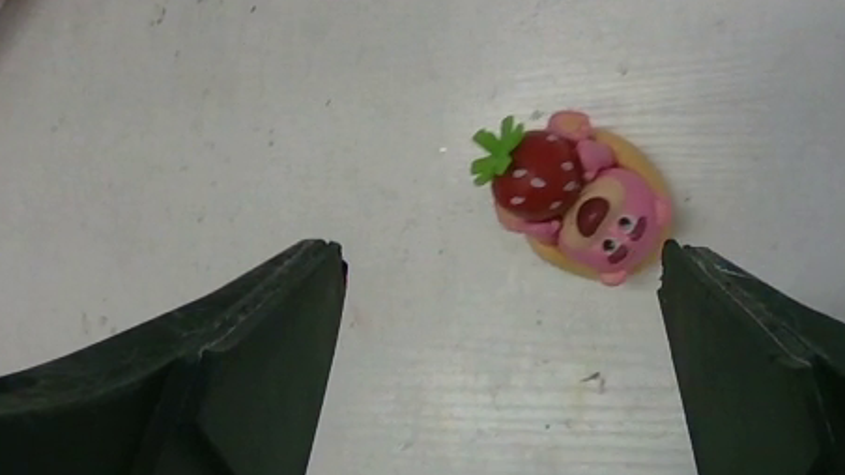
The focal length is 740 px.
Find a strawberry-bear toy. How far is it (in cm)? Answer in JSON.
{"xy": [572, 199], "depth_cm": 24.3}
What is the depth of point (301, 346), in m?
0.120
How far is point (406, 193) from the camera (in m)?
0.305
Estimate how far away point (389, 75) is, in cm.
31.3
